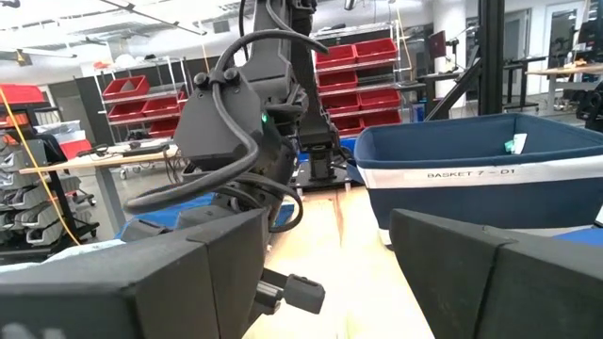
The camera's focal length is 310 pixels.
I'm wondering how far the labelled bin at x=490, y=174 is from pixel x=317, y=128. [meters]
0.358 m
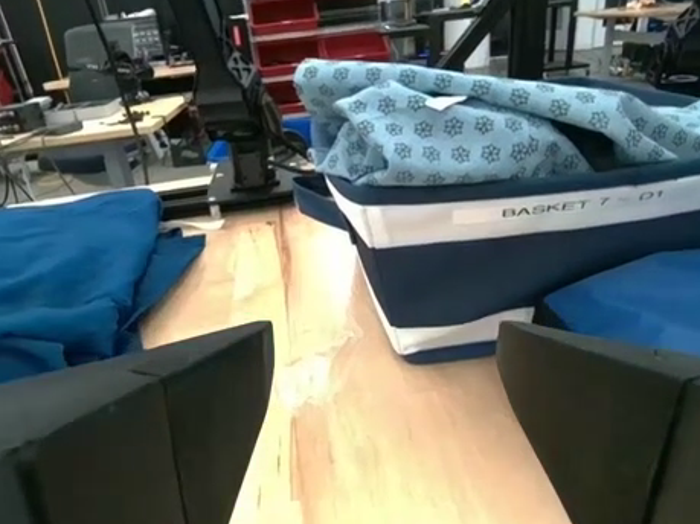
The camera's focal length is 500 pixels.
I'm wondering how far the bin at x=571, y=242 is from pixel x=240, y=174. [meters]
0.461 m
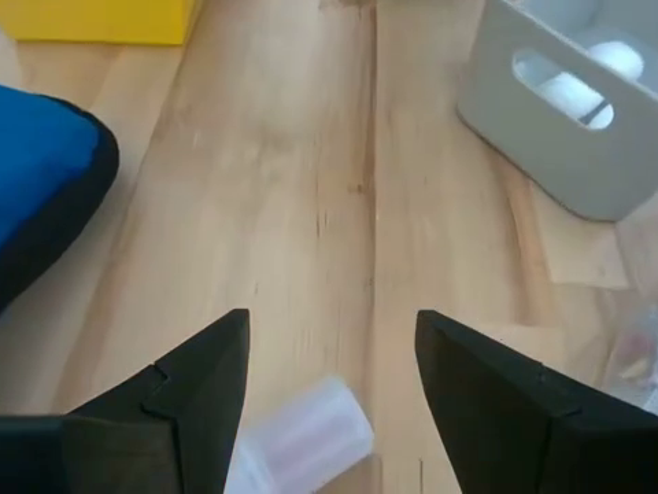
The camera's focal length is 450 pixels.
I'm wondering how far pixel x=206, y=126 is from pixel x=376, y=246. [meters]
0.129 m
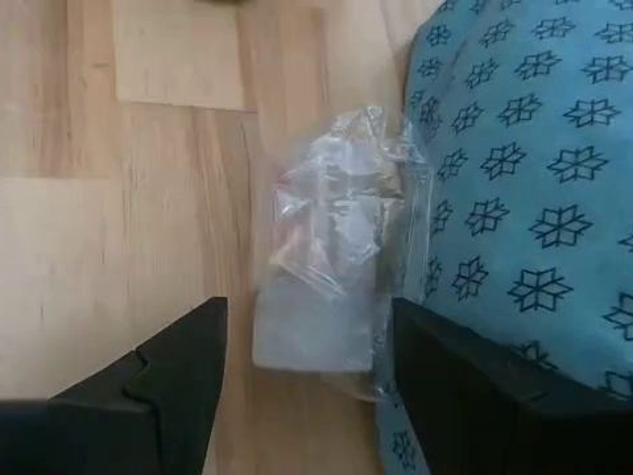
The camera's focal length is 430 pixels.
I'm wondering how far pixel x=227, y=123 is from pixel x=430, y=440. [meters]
0.106 m
